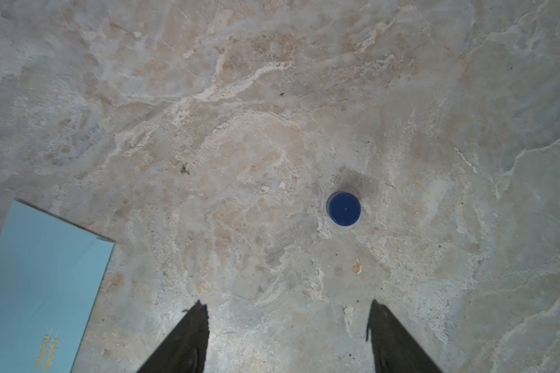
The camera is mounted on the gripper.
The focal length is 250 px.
How far away does the dark blue cap at (342, 205) sit from the point where this was shot? Use a full sentence.

Relative to the camera, the dark blue cap at (342, 205) sits at a depth of 0.202 m.

What's the dark blue cap at (342, 205)'s width? Use a full sentence.

The dark blue cap at (342, 205) has a width of 0.027 m.

